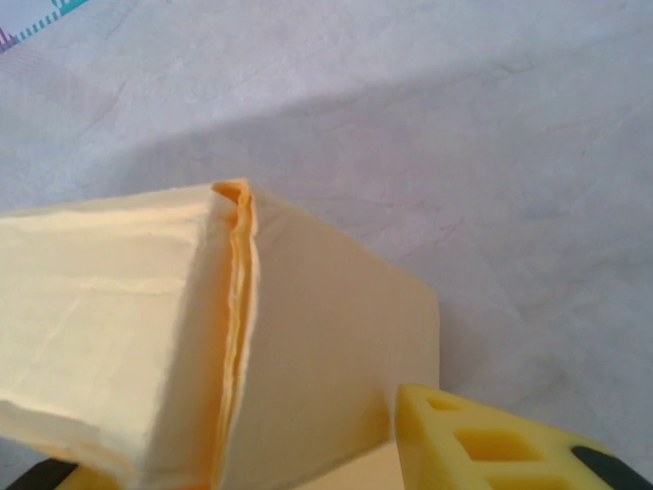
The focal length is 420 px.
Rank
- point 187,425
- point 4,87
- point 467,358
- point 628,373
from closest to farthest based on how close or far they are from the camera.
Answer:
point 187,425 < point 628,373 < point 467,358 < point 4,87

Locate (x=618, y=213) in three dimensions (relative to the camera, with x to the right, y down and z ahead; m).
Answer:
(0.091, -0.010, 0.130)

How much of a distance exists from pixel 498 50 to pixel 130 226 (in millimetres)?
156

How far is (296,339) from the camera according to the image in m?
0.076

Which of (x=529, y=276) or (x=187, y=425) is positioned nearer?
(x=187, y=425)

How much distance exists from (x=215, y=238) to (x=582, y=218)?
120 mm

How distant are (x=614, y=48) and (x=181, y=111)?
217 mm

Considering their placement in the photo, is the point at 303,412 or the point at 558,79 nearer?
the point at 303,412

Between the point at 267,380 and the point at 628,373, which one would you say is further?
the point at 628,373

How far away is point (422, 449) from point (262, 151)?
17.0 centimetres

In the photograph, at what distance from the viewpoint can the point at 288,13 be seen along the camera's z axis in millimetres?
233

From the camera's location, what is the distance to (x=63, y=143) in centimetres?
31.2

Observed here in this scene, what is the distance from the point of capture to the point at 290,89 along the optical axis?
214 mm

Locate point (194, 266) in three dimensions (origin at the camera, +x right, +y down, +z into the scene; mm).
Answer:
(-22, 4, 67)

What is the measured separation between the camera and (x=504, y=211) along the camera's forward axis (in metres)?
0.146

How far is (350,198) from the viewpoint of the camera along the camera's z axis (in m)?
0.177

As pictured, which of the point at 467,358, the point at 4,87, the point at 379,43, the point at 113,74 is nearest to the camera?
the point at 467,358

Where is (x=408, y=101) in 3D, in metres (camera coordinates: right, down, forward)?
(0.035, -0.061, 0.178)

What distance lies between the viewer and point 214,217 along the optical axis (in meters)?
0.072

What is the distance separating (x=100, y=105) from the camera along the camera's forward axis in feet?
0.993

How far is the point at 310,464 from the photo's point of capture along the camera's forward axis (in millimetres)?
75

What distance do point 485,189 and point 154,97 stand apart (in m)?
0.223

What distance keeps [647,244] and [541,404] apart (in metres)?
0.057
